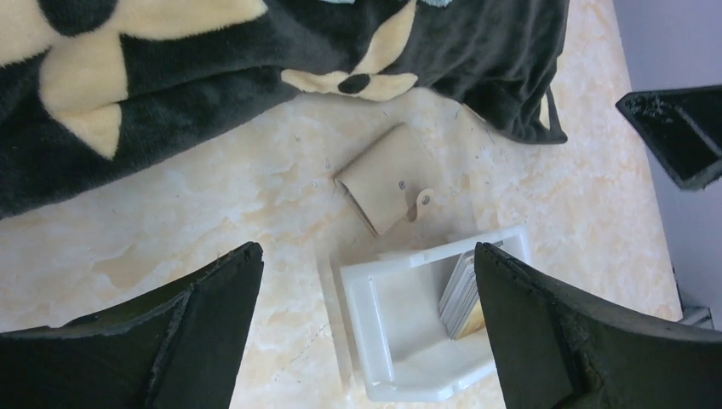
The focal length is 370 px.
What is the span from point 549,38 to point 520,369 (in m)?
0.387

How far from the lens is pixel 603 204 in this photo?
0.560 metres

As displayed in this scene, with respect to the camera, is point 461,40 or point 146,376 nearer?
point 146,376

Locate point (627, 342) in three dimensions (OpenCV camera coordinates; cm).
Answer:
(4.4, 2.4, 6.2)

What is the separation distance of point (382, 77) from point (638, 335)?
0.305 m

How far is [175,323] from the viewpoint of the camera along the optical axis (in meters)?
0.083

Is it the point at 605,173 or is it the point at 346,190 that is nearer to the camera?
the point at 346,190

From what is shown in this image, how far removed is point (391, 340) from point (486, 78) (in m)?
0.305

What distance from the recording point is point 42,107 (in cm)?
16.8

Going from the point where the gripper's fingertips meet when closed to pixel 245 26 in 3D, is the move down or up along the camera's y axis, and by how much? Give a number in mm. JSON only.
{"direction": "up", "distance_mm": 114}

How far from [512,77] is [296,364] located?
37.4 cm

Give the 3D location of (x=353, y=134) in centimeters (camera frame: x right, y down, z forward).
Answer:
(-1.4, -7.2, 37.9)

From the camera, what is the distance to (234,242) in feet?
1.029

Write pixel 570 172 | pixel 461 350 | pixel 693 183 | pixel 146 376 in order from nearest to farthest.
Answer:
pixel 146 376, pixel 693 183, pixel 461 350, pixel 570 172

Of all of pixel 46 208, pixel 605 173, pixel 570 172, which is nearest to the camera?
pixel 46 208

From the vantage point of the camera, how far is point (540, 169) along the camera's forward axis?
50.4 cm

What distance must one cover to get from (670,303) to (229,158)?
2.388 feet

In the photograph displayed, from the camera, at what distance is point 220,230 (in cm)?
31.0

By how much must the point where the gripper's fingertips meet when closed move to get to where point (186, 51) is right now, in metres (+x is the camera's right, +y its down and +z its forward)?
(-0.092, -0.097, 0.036)

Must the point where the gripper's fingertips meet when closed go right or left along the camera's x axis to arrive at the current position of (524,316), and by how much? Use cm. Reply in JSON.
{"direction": "right", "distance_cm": 4.4}

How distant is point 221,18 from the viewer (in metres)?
0.185

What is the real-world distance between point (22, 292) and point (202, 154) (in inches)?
6.02

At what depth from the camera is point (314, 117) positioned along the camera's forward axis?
1.188 feet

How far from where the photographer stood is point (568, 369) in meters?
0.080

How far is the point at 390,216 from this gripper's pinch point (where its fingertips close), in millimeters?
231

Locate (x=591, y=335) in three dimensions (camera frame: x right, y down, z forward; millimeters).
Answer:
(44, 26, 71)

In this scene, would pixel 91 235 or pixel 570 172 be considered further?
pixel 570 172
